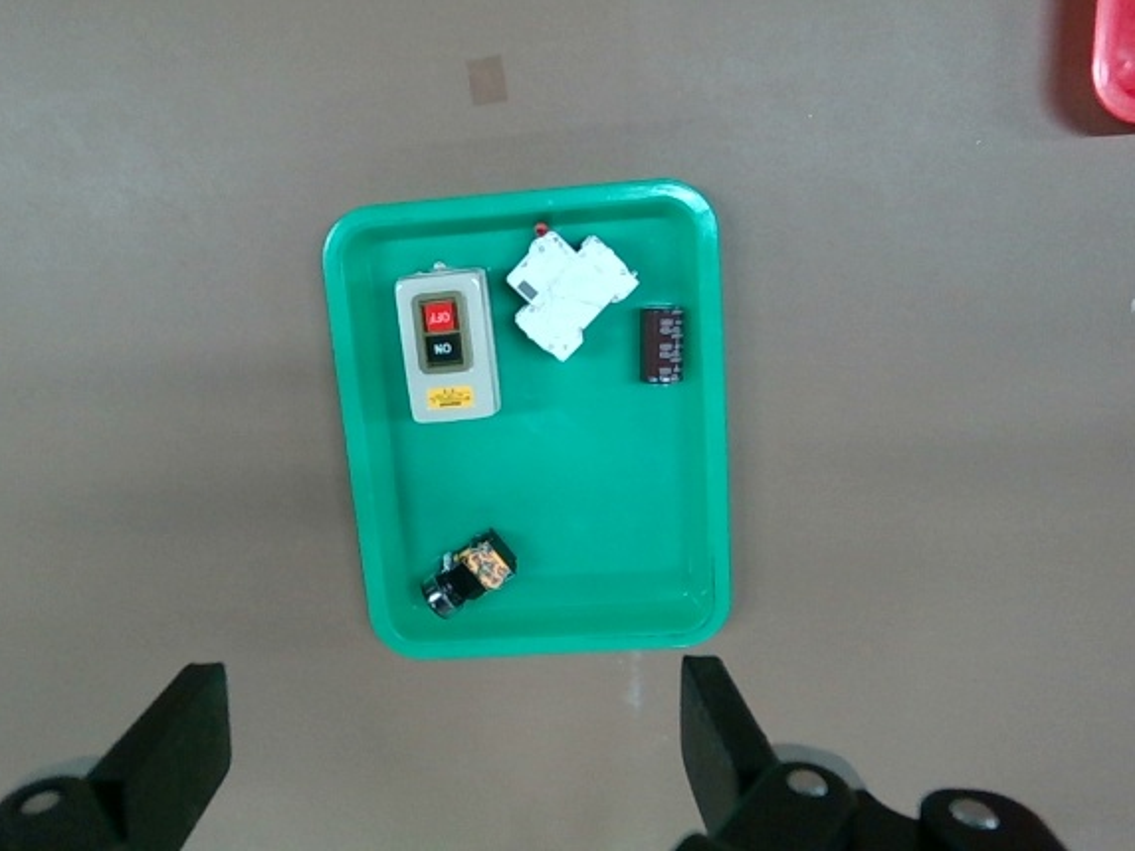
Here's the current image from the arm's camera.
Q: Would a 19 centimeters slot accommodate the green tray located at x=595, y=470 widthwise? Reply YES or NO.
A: NO.
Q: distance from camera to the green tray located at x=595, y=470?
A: 0.563 meters.
